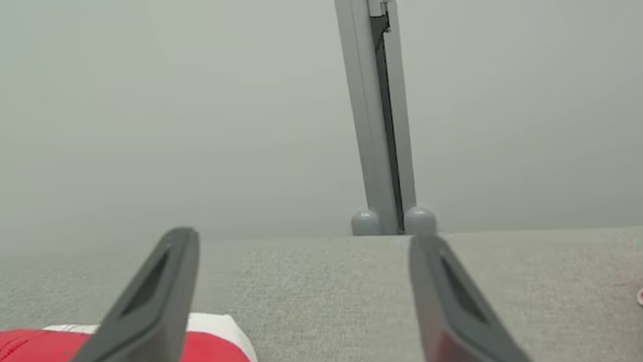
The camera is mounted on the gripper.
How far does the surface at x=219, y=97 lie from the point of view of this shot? 711 millimetres
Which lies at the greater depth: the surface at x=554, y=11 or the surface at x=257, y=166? The surface at x=257, y=166
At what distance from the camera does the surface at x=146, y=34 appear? 698 millimetres
